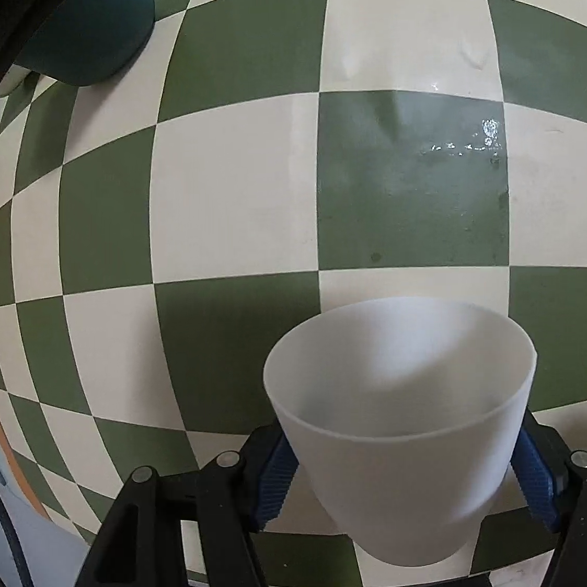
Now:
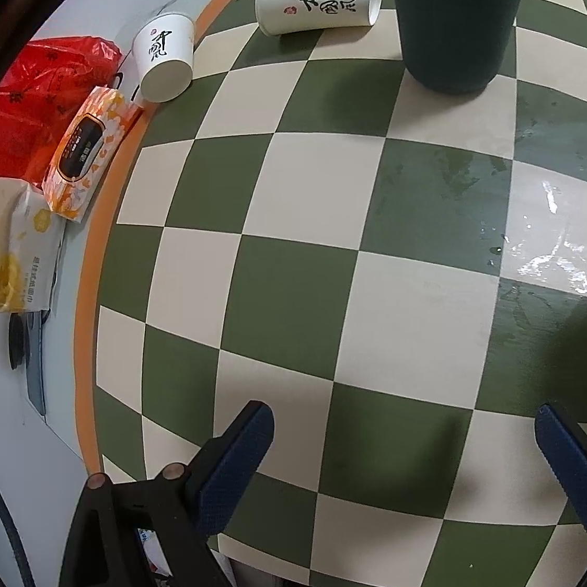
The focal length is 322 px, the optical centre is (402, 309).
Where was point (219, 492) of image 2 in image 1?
on the gripper
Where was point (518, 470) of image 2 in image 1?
hidden
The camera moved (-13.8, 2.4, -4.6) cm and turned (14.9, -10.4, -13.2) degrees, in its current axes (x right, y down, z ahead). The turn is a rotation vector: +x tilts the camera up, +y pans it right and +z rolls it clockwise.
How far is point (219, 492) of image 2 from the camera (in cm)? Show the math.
In image 1: it moves with the camera, so can't triangulate
Depth ≈ 6.5 cm
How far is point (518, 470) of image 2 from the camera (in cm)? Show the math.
In image 1: hidden, so can't triangulate
Depth ≈ 16.1 cm
